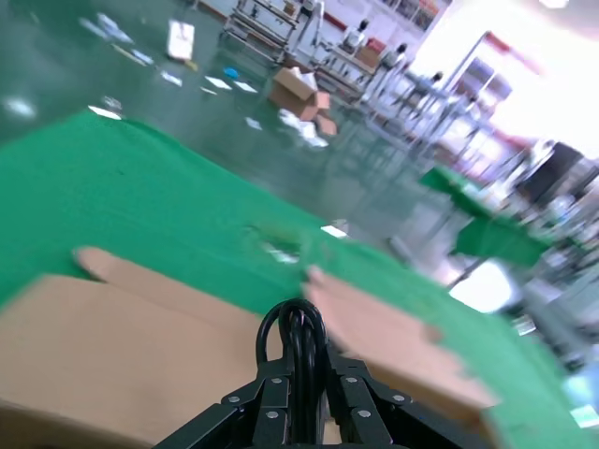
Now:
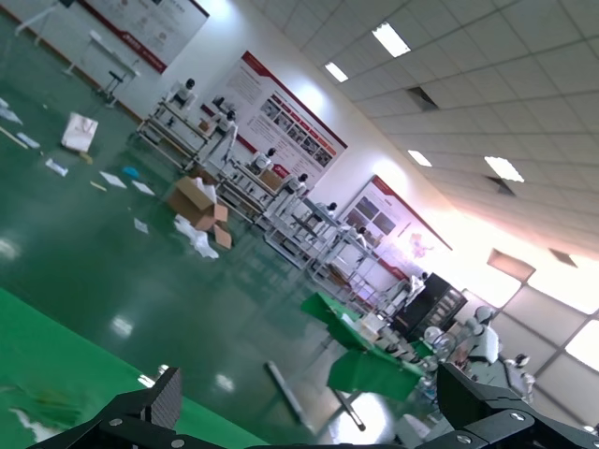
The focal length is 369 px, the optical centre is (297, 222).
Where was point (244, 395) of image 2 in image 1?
hidden
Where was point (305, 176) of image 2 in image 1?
[404, 46]
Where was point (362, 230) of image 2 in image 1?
[474, 99]
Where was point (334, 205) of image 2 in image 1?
[440, 74]
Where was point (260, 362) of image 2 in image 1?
[382, 238]
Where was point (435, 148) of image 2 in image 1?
out of view
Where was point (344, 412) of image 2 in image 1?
[466, 279]
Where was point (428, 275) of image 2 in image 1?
[553, 144]
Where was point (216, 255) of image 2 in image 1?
[325, 144]
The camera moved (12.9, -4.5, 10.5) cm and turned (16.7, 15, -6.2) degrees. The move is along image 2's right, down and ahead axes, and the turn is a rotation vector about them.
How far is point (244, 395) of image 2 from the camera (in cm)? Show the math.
Same point in image 1: hidden, so can't triangulate
Depth by eye ≈ 228.1 cm
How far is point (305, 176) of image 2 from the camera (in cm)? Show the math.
Same point in image 1: (404, 46)
Lens distortion: small
With the camera's turn undone = (404, 46) rotated by (-16.7, -15, 6.2) degrees = (310, 175)
Parallax in x = 310 − 305 = 5 px, too small to triangulate
Depth by eye ≈ 802.5 cm
